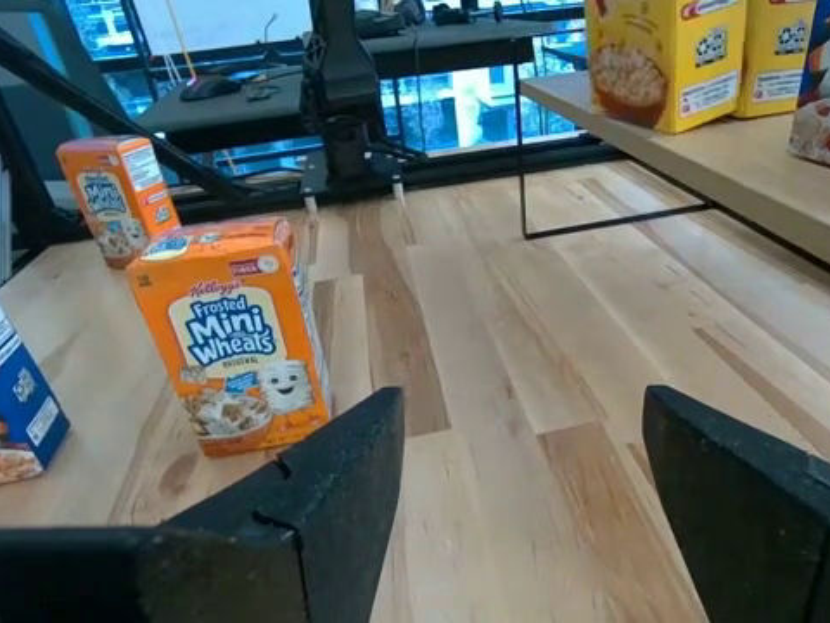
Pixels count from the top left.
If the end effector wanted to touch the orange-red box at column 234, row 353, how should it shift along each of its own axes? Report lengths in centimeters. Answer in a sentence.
Using the gripper's own axes, the move from the fingertips to the orange-red box at column 234, row 353 is 13.8 cm to the left, 6.7 cm down and 16.8 cm forward.
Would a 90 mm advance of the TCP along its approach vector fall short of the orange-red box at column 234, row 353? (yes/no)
yes
